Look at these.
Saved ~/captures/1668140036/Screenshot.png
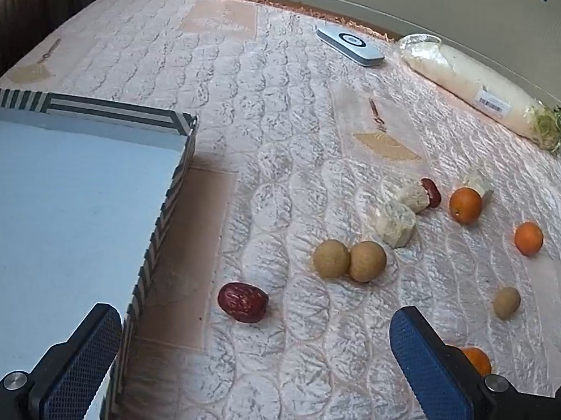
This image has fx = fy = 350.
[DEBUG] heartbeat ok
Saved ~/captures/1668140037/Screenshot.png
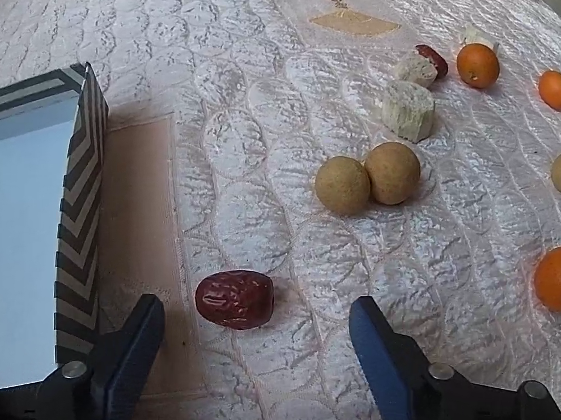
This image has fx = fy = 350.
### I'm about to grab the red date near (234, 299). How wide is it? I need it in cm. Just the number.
2.8

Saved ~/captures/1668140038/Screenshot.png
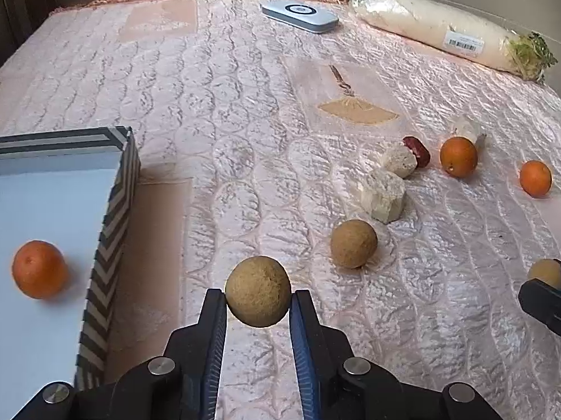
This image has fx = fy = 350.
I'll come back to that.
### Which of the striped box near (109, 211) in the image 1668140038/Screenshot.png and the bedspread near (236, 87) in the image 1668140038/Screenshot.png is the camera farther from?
bedspread

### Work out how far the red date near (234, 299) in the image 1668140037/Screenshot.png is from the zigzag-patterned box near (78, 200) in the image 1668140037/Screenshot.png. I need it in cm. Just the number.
7.0

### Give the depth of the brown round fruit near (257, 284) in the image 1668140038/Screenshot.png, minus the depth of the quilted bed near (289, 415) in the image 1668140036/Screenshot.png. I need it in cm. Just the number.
-5.5

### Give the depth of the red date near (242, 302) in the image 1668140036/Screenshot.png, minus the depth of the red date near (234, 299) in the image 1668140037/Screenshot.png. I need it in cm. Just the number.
7.0

